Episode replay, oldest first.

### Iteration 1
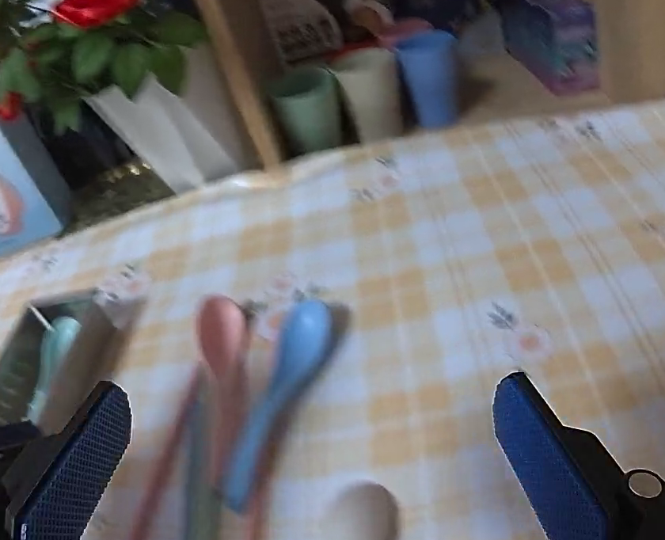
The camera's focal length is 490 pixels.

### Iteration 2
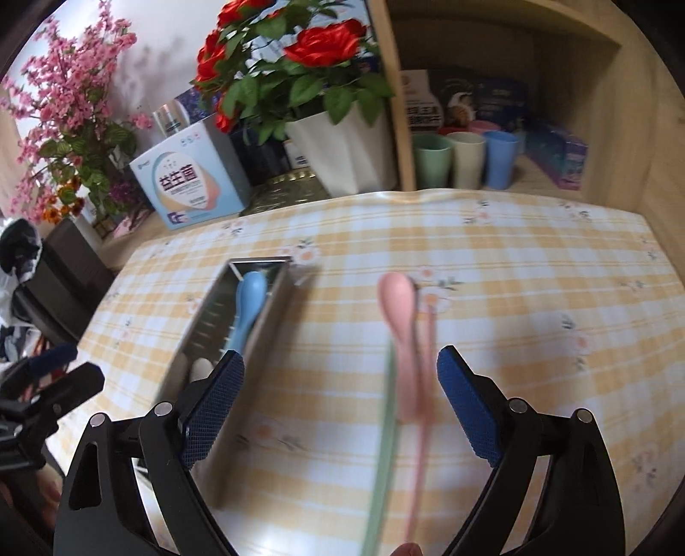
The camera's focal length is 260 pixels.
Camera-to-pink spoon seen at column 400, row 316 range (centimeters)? 25.2 centimetres
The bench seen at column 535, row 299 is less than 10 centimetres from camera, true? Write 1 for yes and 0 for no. 0
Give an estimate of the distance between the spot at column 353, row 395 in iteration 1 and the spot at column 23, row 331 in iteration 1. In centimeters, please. 30.9 centimetres
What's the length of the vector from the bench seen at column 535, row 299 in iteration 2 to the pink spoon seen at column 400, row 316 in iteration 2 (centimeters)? 15.5 centimetres
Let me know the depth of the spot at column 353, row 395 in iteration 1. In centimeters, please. 29.3 centimetres
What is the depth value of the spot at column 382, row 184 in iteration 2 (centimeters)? 41.8 centimetres
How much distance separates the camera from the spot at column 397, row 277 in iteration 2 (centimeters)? 26.8 centimetres
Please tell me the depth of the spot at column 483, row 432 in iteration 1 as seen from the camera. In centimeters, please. 24.8 centimetres
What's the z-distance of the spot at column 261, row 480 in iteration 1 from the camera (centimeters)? 26.4 centimetres
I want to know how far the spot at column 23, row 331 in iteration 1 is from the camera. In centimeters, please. 38.2 centimetres
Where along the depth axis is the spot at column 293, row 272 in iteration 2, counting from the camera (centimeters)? 34.3 centimetres
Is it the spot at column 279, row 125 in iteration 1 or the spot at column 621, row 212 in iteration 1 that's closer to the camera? the spot at column 621, row 212 in iteration 1
